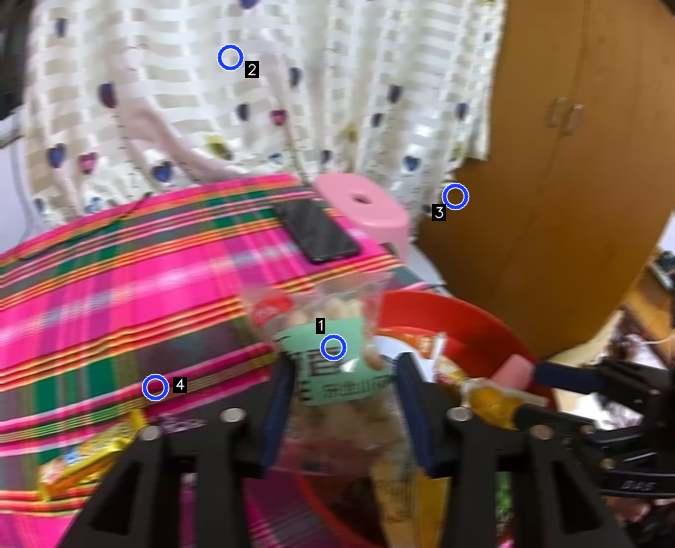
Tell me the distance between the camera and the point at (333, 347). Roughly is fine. 102 millimetres
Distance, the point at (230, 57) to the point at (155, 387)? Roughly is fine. 577 millimetres
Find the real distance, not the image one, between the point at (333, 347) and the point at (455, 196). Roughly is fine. 968 millimetres
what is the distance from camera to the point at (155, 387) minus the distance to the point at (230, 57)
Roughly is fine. -230 millimetres
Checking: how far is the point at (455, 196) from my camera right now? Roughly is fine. 921 millimetres
